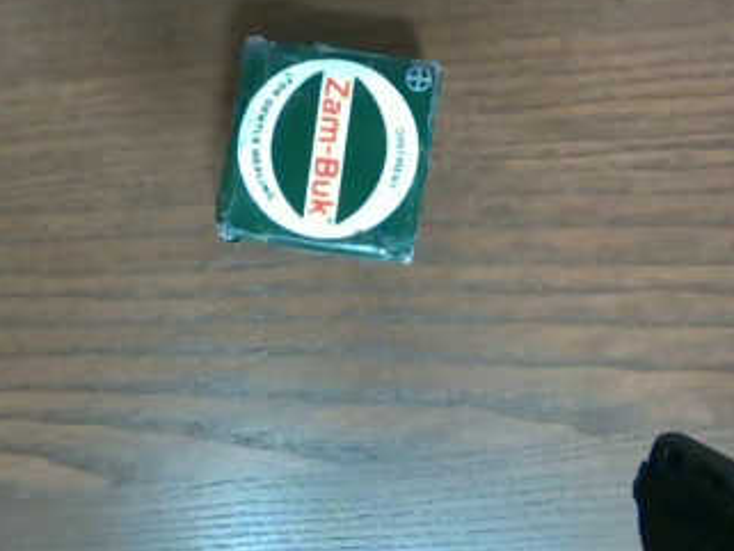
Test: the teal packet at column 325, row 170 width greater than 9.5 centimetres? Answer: no
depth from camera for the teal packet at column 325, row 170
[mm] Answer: In this image, the depth of the teal packet at column 325, row 170 is roughly 230 millimetres.
